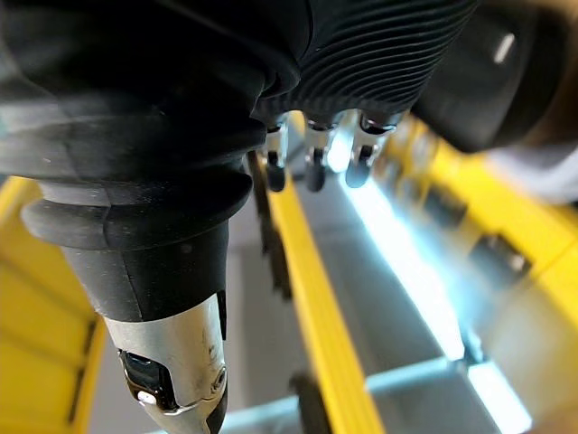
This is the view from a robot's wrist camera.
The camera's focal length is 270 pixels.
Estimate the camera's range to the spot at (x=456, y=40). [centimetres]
25.9 cm

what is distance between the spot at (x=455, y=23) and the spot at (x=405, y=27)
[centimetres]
1.6 cm

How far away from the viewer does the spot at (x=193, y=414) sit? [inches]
3.9 in

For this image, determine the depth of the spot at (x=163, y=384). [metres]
0.089 m

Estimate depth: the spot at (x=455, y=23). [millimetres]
77 mm

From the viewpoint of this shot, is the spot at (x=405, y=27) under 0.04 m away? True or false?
false

